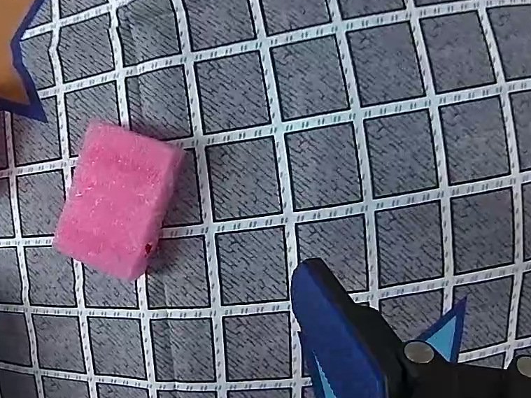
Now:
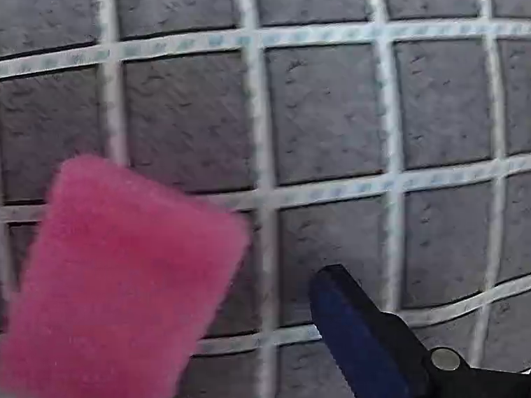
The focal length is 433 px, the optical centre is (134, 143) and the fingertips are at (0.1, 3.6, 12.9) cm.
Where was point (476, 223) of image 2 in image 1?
[342, 151]
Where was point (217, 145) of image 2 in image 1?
[170, 115]
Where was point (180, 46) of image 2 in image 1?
[152, 66]
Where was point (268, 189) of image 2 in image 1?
[200, 136]
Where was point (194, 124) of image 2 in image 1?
[158, 105]
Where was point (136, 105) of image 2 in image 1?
[132, 99]
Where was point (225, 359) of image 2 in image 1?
[184, 241]
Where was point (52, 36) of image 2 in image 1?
[92, 68]
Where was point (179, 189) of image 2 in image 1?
[152, 138]
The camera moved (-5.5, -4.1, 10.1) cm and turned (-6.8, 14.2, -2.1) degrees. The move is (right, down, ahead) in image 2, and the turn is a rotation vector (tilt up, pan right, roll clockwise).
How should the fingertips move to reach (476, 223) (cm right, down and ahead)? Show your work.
Match in image 1: (342, 151)
Lens distortion: too large to triangulate
Depth by eye ≈ 10.1 cm
Right of the camera ≈ 10.6 cm
Down from the camera ≈ 2.5 cm
From the fingertips = (right, down, depth) − fingertips = (10.6, 2.5, 10.1) − (0.1, 3.6, 12.9) = (10.5, -1.1, -2.8) cm
If I closed now, would that point be between the fingertips? no
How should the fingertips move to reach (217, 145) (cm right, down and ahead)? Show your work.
Match in image 1: (170, 115)
Lens distortion: small
With the camera's turn undone = (170, 115) rotated by (6.8, -14.2, 2.1) degrees = (64, 61)
Parallax in x = 64 − 217 = -153 px
Pixels from centre = 64 − 134 = -70 px
Depth = (focal length × move right − pixels from centre × move ahead) / parallax = (433 × (-5.5) − (-70) × 10.1) / (-153) = (-2381.5 − (-707)) / (-153) = -1674.5 / (-153) = 10.9 cm
Right of the camera = (x − centre x) × depth / focal length = (217 − 134) × 10.9 / 433 = 2.1 cm
Down from the camera = (y − centre y) × depth / focal length = (145 − 143) × 10.9 / 433 = 0.1 cm
From the fingertips = (right, down, depth) − fingertips = (2.1, 0.1, 10.9) − (0.1, 3.6, 12.9) = (2.0, -3.5, -2.0) cm
If I closed now, would that point be between the fingertips? no
